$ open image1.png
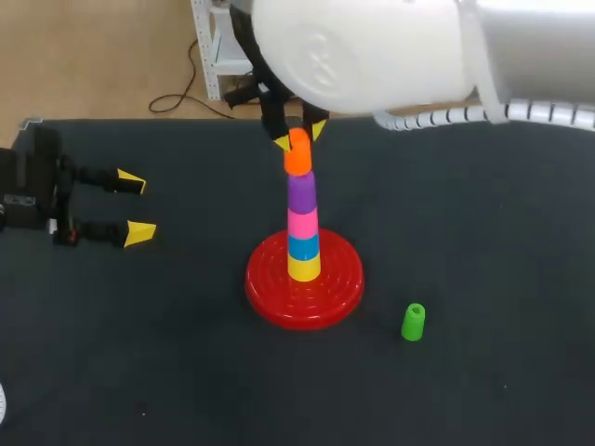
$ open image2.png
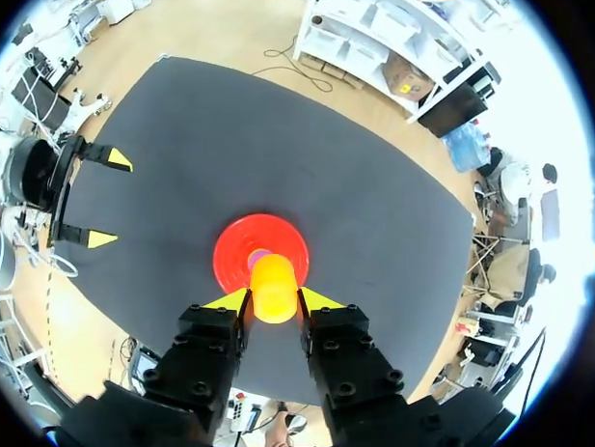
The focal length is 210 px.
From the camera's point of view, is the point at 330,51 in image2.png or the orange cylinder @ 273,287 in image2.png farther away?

The point at 330,51 in image2.png.

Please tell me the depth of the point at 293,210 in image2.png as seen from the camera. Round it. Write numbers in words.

Thirty-nine centimetres.

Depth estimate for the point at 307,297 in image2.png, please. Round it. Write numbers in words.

Ten centimetres.

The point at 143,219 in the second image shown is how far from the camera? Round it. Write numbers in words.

Thirty-two centimetres.

